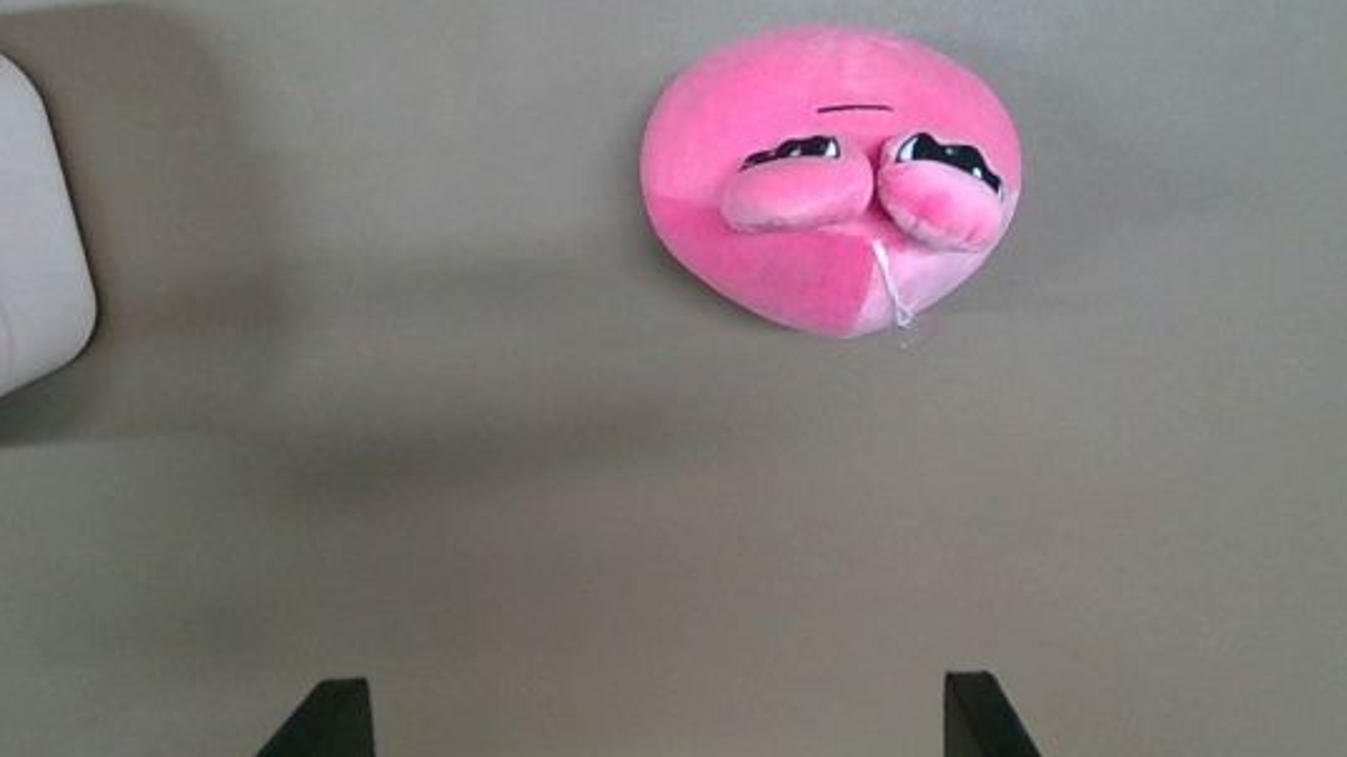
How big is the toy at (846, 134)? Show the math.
True size ≈ 15.0 cm
Edge pixels: (757, 314), (896, 36)
Size in pixels = sqrt((896 - 757)^2 + (314 - 36)^2) = 311 px
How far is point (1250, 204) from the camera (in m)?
0.555
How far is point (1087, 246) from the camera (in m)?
0.564
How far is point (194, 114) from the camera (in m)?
0.563
